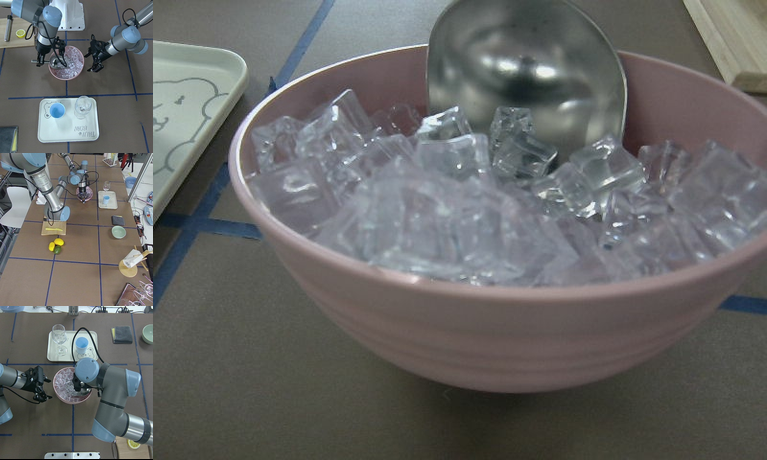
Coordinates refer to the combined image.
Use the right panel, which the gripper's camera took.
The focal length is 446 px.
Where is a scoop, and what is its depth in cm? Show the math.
Pixel: (527, 67)
Edges: (427, 81), (626, 81)
Apparent span = 626 - 427 = 199 px
True span ≈ 9.5 cm
Distance from the camera = focal length * true span / apparent span = 446 * 9.5 / 199 = 21.3 cm
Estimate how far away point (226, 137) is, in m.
0.30
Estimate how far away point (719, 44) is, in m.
0.39
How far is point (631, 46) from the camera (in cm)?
39.7
